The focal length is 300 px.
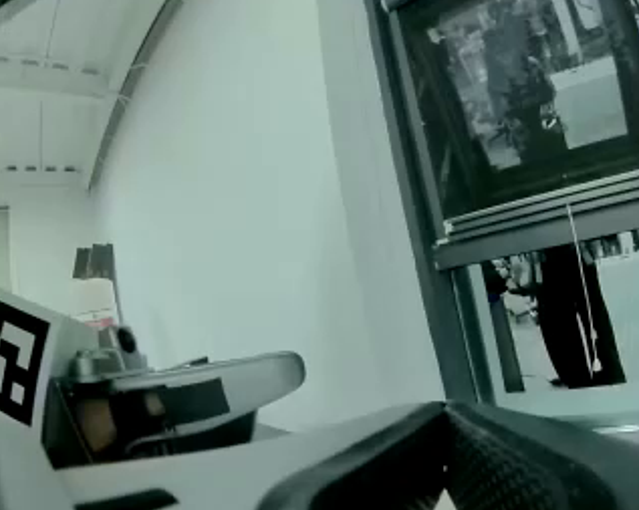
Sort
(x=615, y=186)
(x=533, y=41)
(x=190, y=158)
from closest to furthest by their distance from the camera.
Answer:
(x=615, y=186), (x=533, y=41), (x=190, y=158)

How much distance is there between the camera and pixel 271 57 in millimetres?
778

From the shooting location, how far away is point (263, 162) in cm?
80.8

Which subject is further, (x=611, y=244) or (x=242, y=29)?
(x=242, y=29)

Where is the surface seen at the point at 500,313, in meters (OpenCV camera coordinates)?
(0.483, 0.167, 0.719)

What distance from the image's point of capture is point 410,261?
75.5 cm

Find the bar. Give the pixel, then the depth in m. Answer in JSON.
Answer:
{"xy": [573, 196], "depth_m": 0.506}

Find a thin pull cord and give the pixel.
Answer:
(585, 291)

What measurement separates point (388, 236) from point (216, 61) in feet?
2.873

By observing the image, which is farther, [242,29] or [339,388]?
[242,29]

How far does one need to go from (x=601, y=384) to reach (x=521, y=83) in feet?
2.743

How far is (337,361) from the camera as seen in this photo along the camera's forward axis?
681 mm

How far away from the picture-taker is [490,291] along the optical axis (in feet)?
2.413

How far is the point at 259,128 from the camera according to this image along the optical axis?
817 millimetres

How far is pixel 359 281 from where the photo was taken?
61.7 cm

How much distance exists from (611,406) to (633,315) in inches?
10.73

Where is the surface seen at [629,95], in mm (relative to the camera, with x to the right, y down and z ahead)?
(641, -376, 385)

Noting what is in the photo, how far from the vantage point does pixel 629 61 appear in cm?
36.9

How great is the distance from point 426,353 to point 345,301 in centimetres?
27.7
